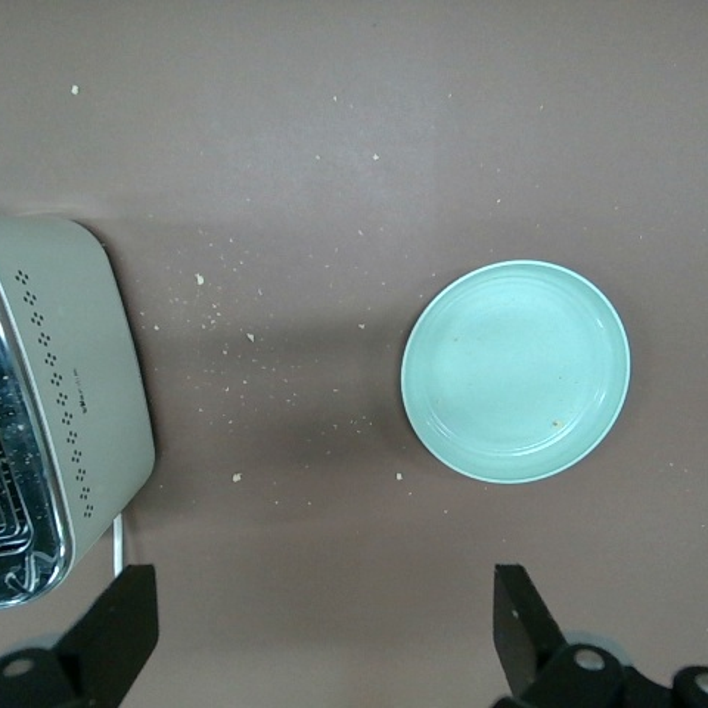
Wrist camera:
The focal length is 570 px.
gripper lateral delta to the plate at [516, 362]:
Right by 14.6 cm.
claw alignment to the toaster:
Left by 18.8 cm; up by 2.1 cm.
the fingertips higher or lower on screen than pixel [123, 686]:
Higher.
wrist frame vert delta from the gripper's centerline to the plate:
Up by 3.0 cm.
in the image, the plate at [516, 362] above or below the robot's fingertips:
Above.
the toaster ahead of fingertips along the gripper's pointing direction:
16.5 cm.
